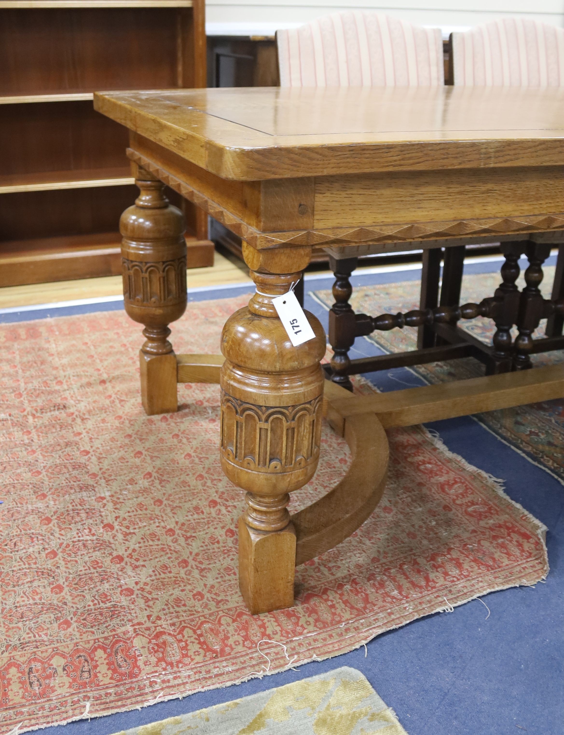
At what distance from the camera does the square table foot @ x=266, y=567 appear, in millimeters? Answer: 1945 mm
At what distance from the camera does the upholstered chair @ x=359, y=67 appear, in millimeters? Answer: 3038 mm
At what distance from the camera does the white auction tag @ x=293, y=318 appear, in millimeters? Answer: 1760 mm
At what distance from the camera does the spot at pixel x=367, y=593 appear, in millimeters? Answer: 2034 mm
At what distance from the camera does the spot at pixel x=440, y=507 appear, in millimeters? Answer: 2308 mm
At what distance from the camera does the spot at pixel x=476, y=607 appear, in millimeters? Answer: 2014 mm
